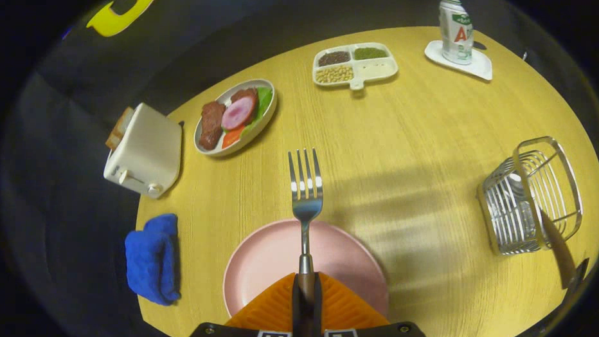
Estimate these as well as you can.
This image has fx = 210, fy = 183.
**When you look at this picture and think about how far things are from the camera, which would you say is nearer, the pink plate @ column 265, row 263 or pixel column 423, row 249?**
pixel column 423, row 249

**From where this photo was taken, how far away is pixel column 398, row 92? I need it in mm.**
approximately 279mm

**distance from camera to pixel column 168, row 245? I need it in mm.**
approximately 272mm

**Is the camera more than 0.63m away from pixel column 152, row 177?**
no

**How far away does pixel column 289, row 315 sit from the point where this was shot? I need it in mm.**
approximately 80mm

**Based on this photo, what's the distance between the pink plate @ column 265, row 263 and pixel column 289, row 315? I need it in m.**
approximately 0.144m

